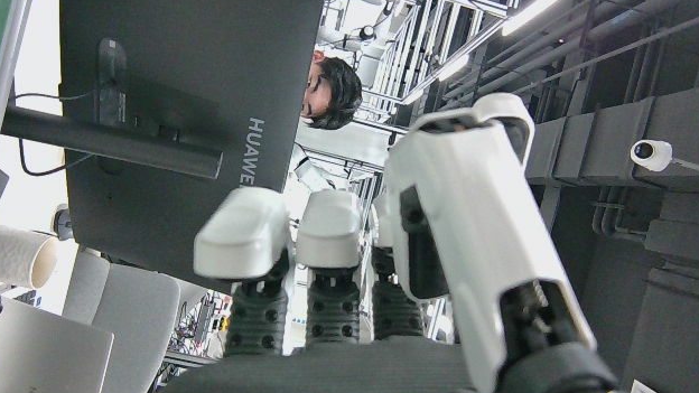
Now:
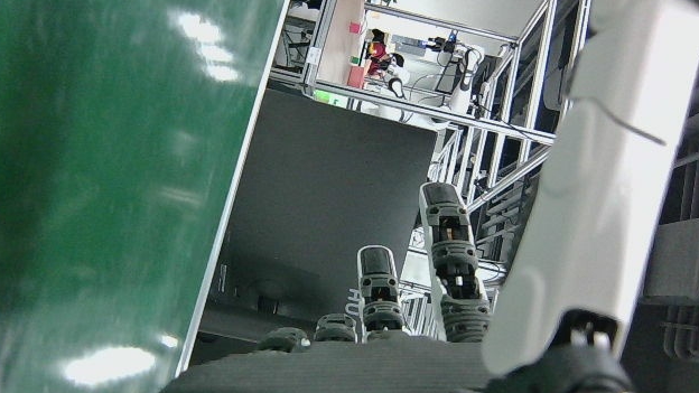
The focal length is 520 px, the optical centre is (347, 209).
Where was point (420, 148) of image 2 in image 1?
out of view
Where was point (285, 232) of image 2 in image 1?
[181, 57]
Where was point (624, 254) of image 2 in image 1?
moved
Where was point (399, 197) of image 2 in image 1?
[296, 19]
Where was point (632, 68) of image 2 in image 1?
out of view
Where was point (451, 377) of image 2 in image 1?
on the gripper
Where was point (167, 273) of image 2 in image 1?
out of view
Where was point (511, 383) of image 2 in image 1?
on the gripper
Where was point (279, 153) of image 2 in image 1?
out of view
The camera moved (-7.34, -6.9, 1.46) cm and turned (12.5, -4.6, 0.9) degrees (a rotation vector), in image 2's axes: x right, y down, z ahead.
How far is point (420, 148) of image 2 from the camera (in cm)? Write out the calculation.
Match in image 1: out of view, so can't triangulate
Depth ≈ 60.3 cm
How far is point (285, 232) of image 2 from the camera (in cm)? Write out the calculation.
Match in image 1: (181, 57)
Lens distortion: small
With the camera's turn undone = (181, 57) rotated by (-12.5, 4.6, -0.9) degrees = (230, 179)
Parallax in x = 230 − 285 = -55 px
Pixels from centre = 230 − 347 = -117 px
Depth = (focal length × move right − pixels from centre × move ahead) / parallax = (520 × (-7.34) − (-117) × 1.46) / (-55) = (-3816.8 − (-170.82)) / (-55) = -3645.98 / (-55) = 66.3 cm
